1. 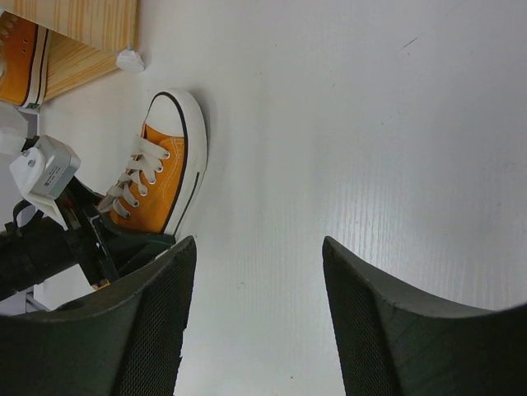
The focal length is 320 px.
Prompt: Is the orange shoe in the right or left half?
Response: left

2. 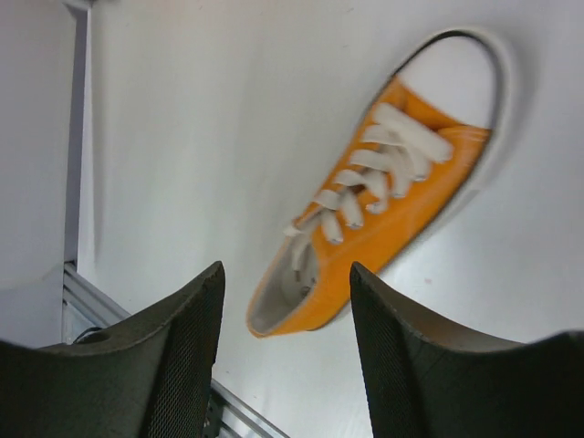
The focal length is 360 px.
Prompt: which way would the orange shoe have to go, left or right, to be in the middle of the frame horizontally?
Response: left

